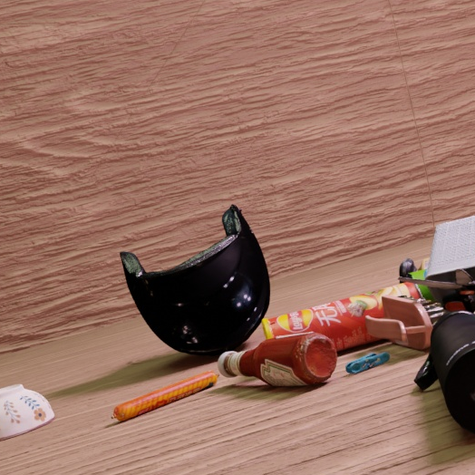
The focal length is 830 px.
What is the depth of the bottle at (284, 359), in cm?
100.9
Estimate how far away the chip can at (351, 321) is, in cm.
112.1
